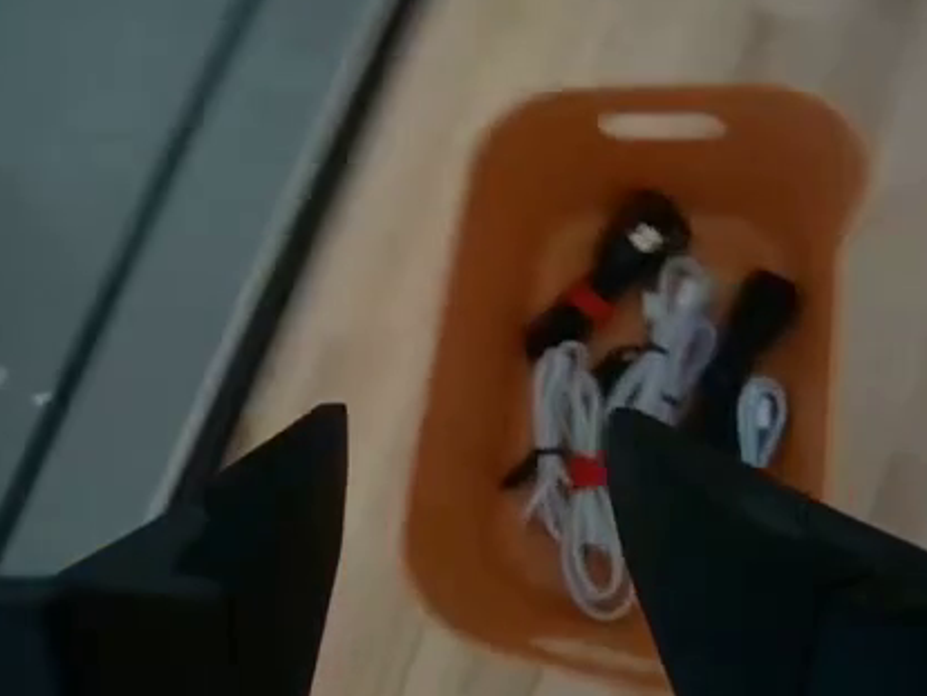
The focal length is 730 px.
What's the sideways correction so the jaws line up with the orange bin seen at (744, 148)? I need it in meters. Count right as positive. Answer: 0.157
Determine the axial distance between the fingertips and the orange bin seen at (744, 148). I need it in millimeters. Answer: 290
